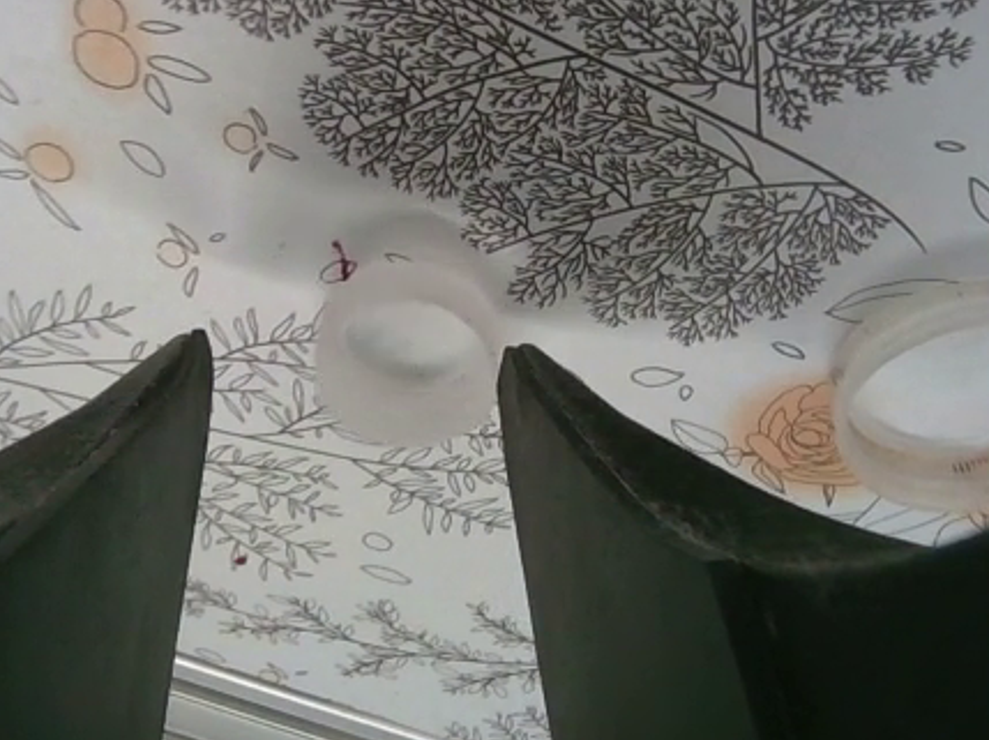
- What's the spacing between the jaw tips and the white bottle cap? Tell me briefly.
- Roughly 0.021m.
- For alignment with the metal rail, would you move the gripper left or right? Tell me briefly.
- Going by the photo, left.
